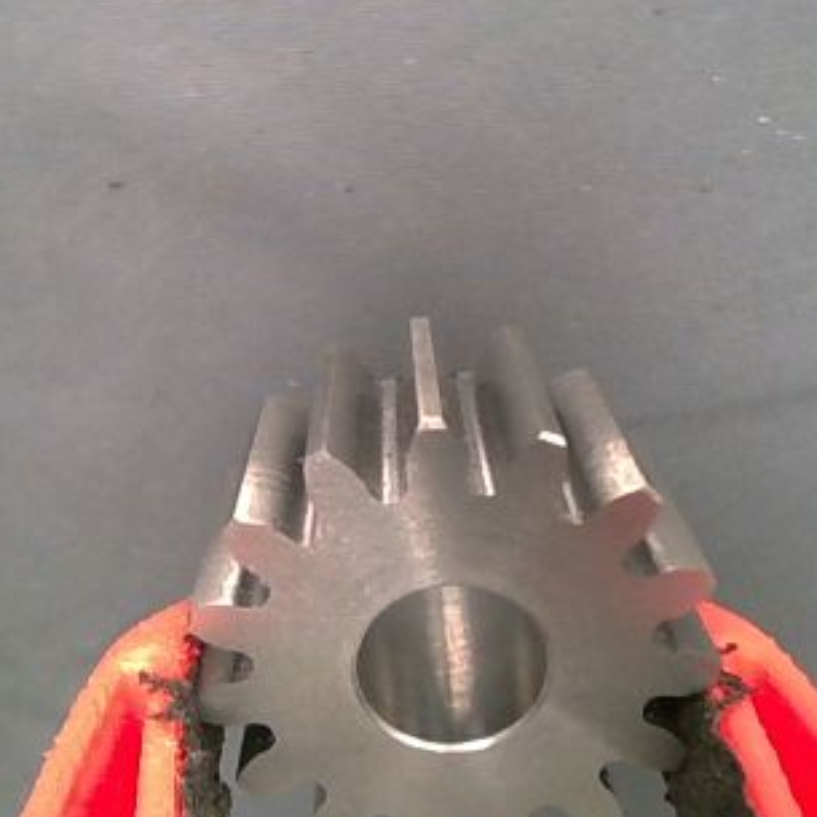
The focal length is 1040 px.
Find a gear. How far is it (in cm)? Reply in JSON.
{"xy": [416, 692], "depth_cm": 8.6}
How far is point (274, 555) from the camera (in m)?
0.078
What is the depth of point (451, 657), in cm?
8.7
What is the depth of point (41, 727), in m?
0.251
